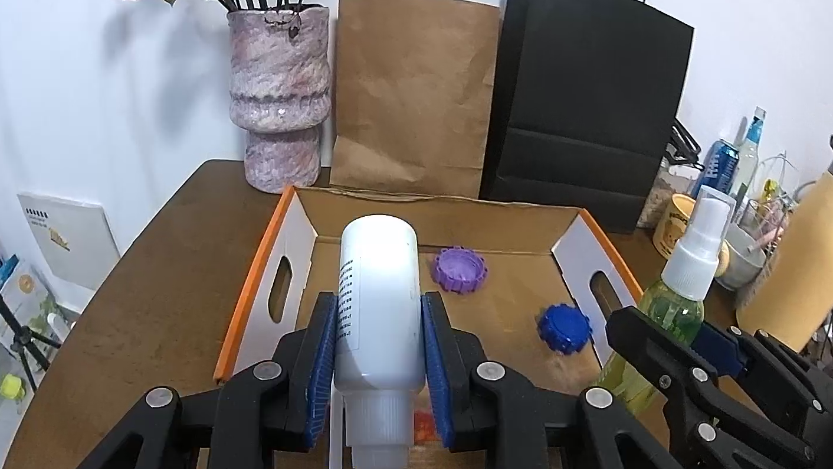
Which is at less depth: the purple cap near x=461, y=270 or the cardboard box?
the cardboard box
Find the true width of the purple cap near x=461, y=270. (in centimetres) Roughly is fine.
around 6 centimeters
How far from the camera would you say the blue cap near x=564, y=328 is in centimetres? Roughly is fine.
around 29 centimeters
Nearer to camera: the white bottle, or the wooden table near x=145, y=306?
the white bottle
